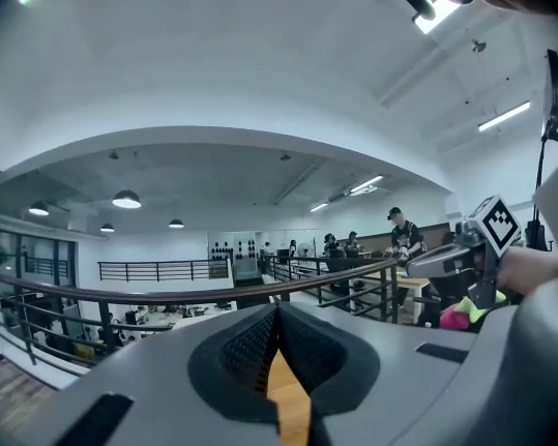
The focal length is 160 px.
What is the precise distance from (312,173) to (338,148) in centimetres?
293.4

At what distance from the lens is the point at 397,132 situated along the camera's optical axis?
78.75 inches

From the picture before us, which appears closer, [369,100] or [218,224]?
[369,100]

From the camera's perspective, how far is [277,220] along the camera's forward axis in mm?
5824

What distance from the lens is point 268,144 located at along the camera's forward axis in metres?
1.26

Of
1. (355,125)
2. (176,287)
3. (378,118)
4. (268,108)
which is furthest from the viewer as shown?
(176,287)

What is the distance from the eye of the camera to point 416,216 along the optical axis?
3.78 meters

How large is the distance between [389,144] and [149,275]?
7.33m

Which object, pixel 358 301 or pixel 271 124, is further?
pixel 358 301

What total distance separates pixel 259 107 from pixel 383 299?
2.24 m

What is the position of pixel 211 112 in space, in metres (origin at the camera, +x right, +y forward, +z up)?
(-0.509, 1.003, 0.858)

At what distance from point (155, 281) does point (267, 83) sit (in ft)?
21.30

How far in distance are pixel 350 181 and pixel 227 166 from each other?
389.1 cm

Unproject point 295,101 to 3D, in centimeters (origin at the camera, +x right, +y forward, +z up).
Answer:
(17.2, 133.9, 120.9)

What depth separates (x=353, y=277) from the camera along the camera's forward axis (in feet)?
4.03

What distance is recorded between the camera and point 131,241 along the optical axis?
13.984ft

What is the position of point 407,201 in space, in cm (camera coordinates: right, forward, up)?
(390.6, 400.8, 68.1)

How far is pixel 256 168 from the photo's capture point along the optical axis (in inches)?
154.99

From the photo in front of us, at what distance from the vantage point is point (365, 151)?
1.52 m

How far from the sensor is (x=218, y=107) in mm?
1035

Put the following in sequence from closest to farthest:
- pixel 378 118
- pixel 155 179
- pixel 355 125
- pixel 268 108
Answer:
pixel 268 108 < pixel 355 125 < pixel 378 118 < pixel 155 179

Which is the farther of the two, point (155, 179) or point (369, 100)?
point (155, 179)

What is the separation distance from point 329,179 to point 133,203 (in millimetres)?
4969
